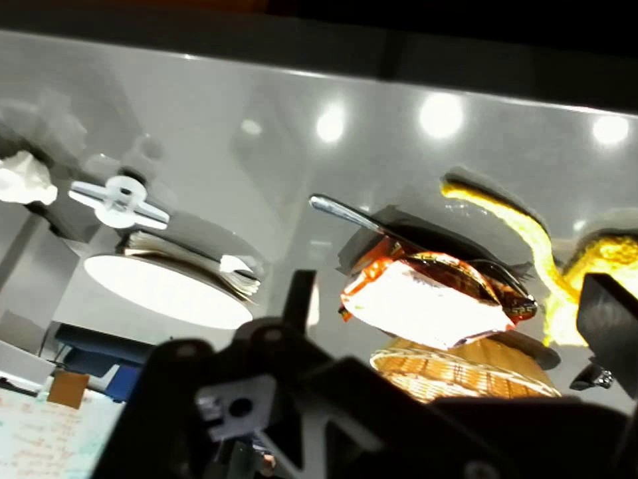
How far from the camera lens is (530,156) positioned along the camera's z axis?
269 mm

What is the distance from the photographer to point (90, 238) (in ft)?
2.022

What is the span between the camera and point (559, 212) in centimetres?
30.7

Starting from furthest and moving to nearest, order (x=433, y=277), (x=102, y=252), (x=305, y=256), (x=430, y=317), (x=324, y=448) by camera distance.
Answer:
1. (x=102, y=252)
2. (x=305, y=256)
3. (x=430, y=317)
4. (x=433, y=277)
5. (x=324, y=448)

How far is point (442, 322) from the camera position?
0.419 m

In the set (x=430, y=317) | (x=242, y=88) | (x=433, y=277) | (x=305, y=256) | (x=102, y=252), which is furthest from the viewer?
(x=102, y=252)

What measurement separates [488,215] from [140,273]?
0.414 meters

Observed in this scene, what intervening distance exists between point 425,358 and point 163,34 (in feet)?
1.254

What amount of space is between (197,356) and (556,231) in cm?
29.2

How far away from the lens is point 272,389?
112 millimetres

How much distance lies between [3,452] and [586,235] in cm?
540.2

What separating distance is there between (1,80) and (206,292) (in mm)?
291

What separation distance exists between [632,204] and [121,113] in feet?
1.124

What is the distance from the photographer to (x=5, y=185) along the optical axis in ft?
1.414

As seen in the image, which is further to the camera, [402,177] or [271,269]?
[271,269]

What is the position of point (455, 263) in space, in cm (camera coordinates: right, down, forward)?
(10.4, 1.8, 36.3)

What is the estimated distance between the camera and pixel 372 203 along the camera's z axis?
0.365m

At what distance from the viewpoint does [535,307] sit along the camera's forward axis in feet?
1.218

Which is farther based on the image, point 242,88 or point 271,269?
point 271,269

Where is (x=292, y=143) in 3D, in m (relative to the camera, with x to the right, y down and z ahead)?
(-0.017, -0.064, 0.326)

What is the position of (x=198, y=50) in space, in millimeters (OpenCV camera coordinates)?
(-67, -107, 282)

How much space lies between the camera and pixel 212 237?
0.510m

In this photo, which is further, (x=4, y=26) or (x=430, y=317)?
(x=430, y=317)
